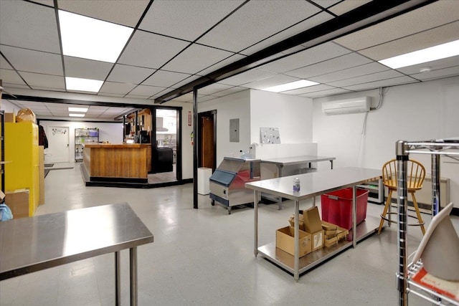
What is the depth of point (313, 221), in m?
2.857
